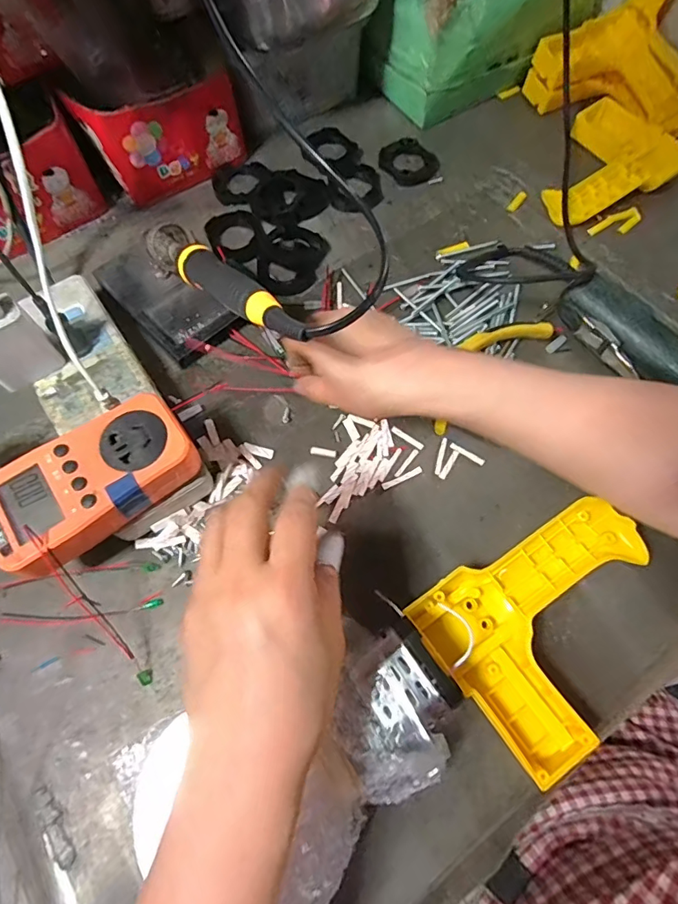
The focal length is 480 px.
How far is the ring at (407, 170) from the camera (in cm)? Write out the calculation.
Endpoints: (378, 163), (440, 163)
True size ≈ 6.4 cm
Size in pixels = 440 - 378 = 62 px
Distance = focal length * true size / size in pixels = 480 * 6.4 / 62 = 49.5 cm
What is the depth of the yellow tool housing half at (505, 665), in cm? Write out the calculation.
Endpoints: (463, 694), (646, 544)
True size ≈ 15.0 cm
Size in pixels = sqrt((646 - 463)^2 + (694 - 544)^2) = 237 px
Distance = focal length * true size / size in pixels = 480 * 15.0 / 237 = 30.4 cm
